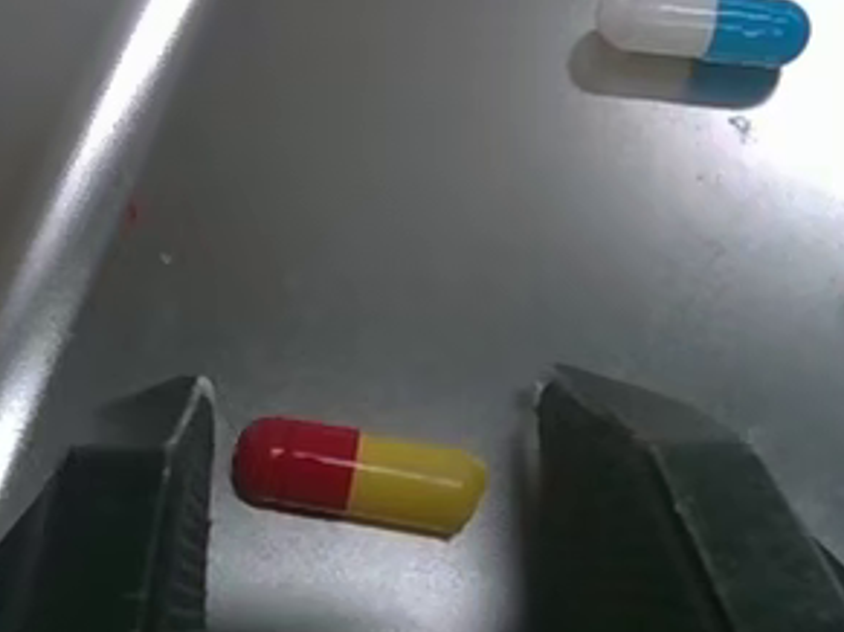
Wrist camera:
At its longest, the glossy red-yellow capsule at x=297, y=465 measures roughly 2.2 centimetres.
